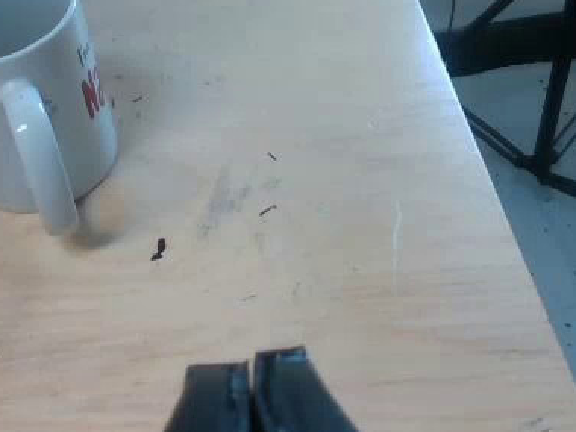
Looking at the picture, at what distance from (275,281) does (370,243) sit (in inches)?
1.94

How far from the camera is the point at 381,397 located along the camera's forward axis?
38.1 centimetres

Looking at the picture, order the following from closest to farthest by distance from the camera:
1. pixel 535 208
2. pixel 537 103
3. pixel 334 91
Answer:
pixel 334 91 < pixel 535 208 < pixel 537 103

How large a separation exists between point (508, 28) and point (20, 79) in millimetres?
1318

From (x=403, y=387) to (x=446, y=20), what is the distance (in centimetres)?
118.6

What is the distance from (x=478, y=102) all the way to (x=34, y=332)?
4.294 ft

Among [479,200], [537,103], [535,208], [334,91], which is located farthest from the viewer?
[537,103]

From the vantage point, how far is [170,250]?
438 millimetres

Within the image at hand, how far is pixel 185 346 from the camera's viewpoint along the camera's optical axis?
402mm

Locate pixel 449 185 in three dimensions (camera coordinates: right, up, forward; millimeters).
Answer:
(78, 15, 457)

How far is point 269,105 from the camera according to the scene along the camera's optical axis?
0.502 m

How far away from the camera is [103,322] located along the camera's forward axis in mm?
413

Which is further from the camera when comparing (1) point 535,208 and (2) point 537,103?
(2) point 537,103

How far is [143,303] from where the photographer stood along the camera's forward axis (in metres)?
0.418

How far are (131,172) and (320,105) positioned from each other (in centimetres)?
10.8

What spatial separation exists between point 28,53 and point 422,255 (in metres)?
0.197

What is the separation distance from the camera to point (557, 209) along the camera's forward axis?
145.2 cm

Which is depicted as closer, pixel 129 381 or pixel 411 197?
pixel 129 381

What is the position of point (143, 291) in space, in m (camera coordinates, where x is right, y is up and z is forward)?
(-0.067, -0.035, 0.423)

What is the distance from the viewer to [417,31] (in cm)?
53.8

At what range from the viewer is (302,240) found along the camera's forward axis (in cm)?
43.8

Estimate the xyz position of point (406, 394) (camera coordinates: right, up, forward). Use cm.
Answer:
(4.8, -7.3, 38.2)

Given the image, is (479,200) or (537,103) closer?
(479,200)
